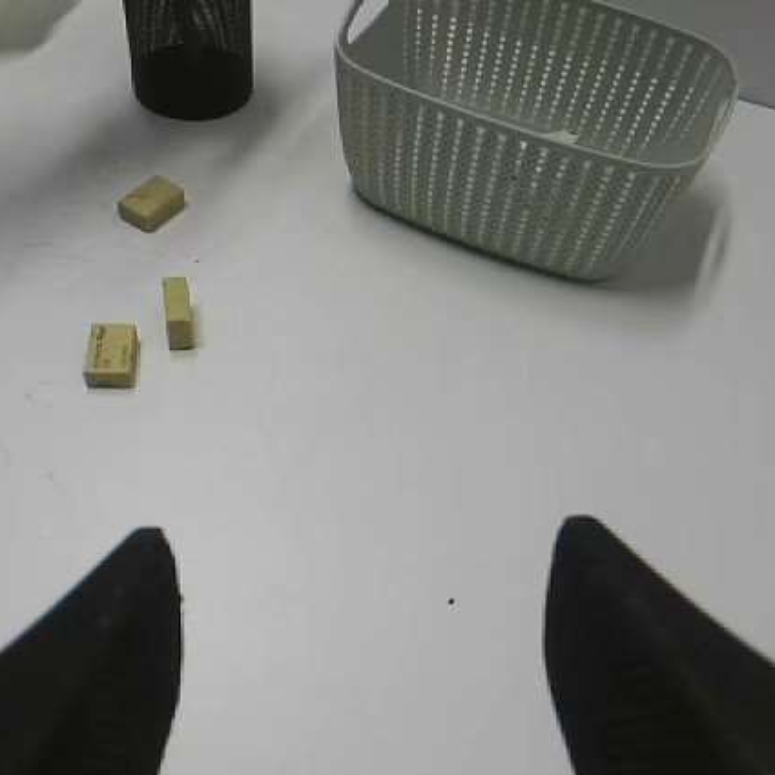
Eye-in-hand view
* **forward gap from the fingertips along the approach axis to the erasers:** 0.399 m
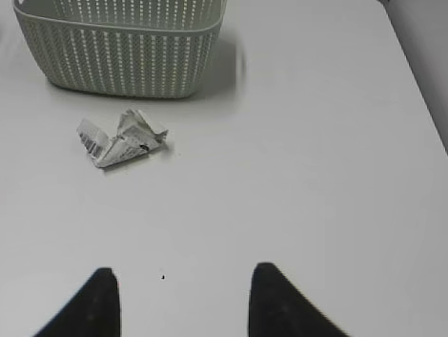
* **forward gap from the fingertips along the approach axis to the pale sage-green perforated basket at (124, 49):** 0.366 m
